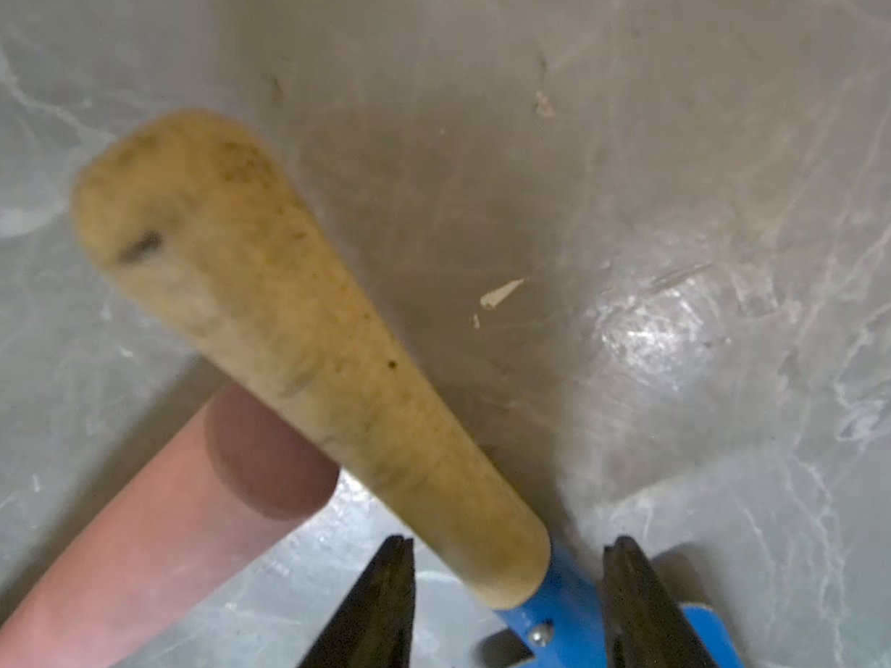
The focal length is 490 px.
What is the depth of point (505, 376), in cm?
9.8
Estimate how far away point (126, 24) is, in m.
0.08
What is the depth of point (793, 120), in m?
0.09
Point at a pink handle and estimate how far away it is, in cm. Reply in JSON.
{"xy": [237, 479], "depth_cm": 7.6}
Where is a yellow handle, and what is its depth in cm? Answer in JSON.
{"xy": [198, 229], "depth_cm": 5.2}
